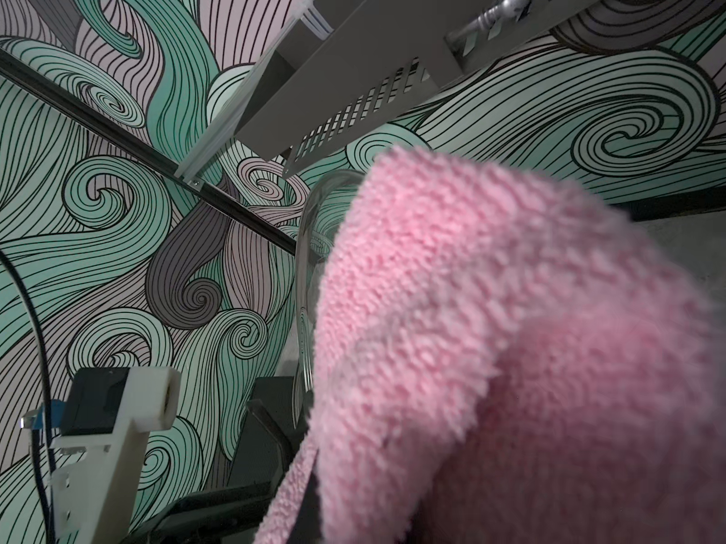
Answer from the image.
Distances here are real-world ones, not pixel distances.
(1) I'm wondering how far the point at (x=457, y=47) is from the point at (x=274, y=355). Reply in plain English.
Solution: Around 832 millimeters.
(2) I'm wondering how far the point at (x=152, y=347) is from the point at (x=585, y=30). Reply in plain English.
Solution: Around 823 millimeters.
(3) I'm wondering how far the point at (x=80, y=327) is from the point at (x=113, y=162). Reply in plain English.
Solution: Around 318 millimeters.
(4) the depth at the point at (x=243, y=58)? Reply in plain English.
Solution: The camera is 412 millimeters from the point at (x=243, y=58).
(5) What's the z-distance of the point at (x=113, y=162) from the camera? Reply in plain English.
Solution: Depth: 602 millimeters.
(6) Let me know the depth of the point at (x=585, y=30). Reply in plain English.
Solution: The point at (x=585, y=30) sits about 284 millimeters away.
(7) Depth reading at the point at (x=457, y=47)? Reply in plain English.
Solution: It's about 185 millimeters away.
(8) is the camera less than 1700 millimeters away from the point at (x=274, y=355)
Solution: Yes.
